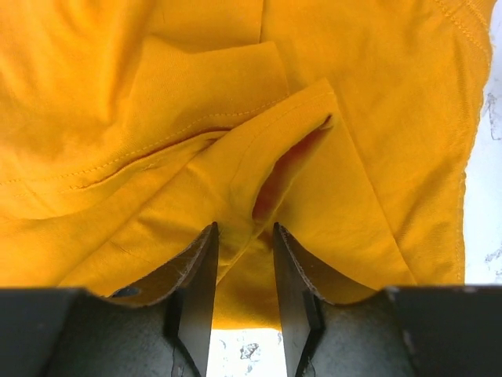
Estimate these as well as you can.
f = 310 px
| end effector tip to the mustard cloth at <161, 119> distance | 6.6 cm |
